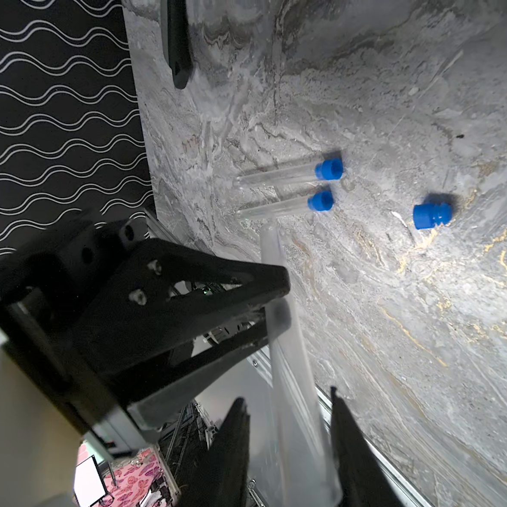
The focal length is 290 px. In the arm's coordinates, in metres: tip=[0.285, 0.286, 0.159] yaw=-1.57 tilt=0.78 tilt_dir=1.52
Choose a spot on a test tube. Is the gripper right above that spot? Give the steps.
Test tube: pixel (327, 170)
Spot straight below the gripper: (456, 262)
Offset right in the image ≈ -0.105 m
Offset up in the image ≈ 0.045 m
Image right, in the arm's axes = (cos(yaw), sin(yaw)) = (cos(-1.57), sin(-1.57)) = (0.001, -1.000)
Image up, in the arm's axes = (-sin(yaw), cos(yaw)) = (1.000, 0.001)
Move = offset right × image right + offset up × image up = -0.105 × (0.001, -1.000) + 0.045 × (1.000, 0.001) = (0.045, 0.105) m
Goal = tip + move = (0.285, 0.286) + (0.045, 0.105) = (0.330, 0.391) m
Length of the move = √(0.045² + 0.105²) = 0.114 m
Lined up (within 0.02 m)? 0.114 ≥ 0.02, so no
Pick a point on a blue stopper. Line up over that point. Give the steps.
Blue stopper: pixel (431, 215)
Spot straight below the gripper: (456, 262)
Offset right in the image ≈ -0.018 m
Offset up in the image ≈ 0.029 m
Image right, in the arm's axes = (cos(yaw), sin(yaw)) = (cos(-1.57), sin(-1.57)) = (0.001, -1.000)
Image up, in the arm's axes = (-sin(yaw), cos(yaw)) = (1.000, 0.001)
Move = offset right × image right + offset up × image up = -0.018 × (0.001, -1.000) + 0.029 × (1.000, 0.001) = (0.029, 0.018) m
Goal = tip + move = (0.285, 0.286) + (0.029, 0.018) = (0.314, 0.304) m
Length of the move = √(0.029² + 0.018²) = 0.034 m
Lined up already (within 0.02 m)? 0.034 ≥ 0.02, so no
